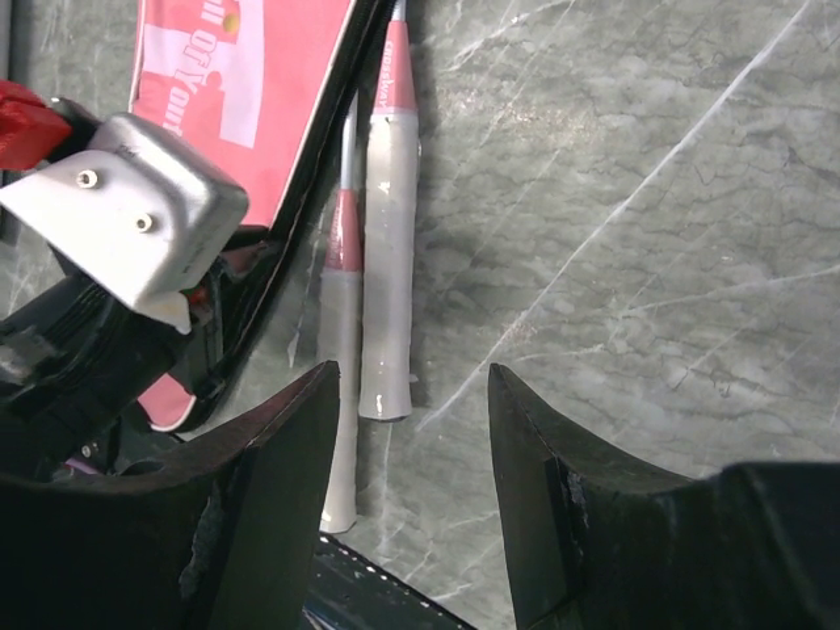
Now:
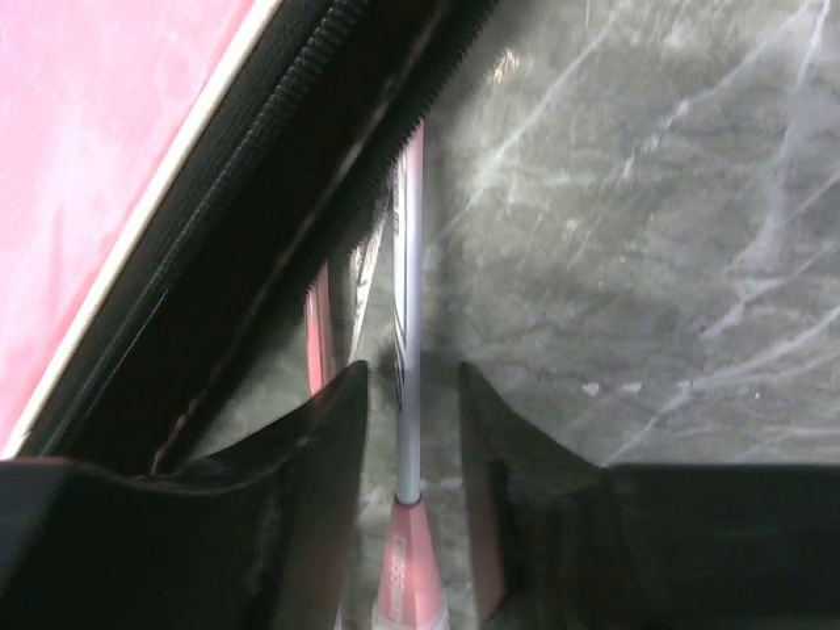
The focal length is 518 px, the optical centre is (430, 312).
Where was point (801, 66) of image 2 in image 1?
out of view
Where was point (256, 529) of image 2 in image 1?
on the gripper
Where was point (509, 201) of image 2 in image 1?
out of view
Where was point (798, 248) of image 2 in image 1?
out of view
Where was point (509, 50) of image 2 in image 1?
out of view
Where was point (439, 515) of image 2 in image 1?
[420, 70]
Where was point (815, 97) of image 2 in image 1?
out of view
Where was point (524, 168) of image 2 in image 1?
out of view
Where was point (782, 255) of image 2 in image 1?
out of view
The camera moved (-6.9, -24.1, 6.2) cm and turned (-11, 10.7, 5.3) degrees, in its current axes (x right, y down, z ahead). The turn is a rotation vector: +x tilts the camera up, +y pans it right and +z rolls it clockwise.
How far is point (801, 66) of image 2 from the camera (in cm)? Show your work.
Same point in image 1: out of view, so can't triangulate
Depth by eye ~ 10.6 cm
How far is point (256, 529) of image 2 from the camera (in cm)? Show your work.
Same point in image 1: it moves with the camera, so can't triangulate
Depth by eye ~ 5.4 cm
